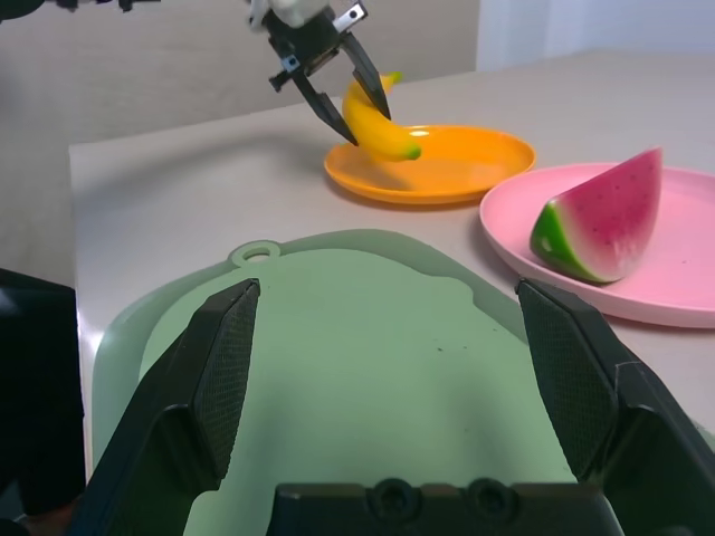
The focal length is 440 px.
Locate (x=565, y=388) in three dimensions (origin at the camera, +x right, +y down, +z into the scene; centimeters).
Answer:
(4.8, 2.7, 9.8)

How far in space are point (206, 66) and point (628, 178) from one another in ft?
2.886

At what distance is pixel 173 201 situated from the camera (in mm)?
399

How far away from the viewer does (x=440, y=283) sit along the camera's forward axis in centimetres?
25.9

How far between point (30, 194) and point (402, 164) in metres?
0.849

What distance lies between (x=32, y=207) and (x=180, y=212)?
749 millimetres

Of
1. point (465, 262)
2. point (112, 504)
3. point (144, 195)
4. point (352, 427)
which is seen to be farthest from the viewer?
point (144, 195)

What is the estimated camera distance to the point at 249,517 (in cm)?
15.3

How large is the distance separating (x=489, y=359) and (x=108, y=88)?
37.05 inches

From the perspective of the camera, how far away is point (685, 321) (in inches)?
8.03

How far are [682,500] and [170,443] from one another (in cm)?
8.5

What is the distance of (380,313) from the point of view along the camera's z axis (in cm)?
23.9

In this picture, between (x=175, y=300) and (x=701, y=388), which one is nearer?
(x=701, y=388)

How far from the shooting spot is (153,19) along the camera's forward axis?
0.834m

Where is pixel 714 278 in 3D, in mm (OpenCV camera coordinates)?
(203, 6, 244)

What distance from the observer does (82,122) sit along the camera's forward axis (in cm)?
87.1

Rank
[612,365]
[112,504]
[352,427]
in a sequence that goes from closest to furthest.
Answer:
[112,504] < [612,365] < [352,427]

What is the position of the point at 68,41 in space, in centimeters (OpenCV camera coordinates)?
(-52.4, -41.9, 80.6)

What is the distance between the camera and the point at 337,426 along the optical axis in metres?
0.181

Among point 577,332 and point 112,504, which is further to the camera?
point 577,332

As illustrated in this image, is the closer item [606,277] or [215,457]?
[215,457]

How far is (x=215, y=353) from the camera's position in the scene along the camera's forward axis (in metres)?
0.092

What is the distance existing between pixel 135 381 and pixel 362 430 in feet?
0.369
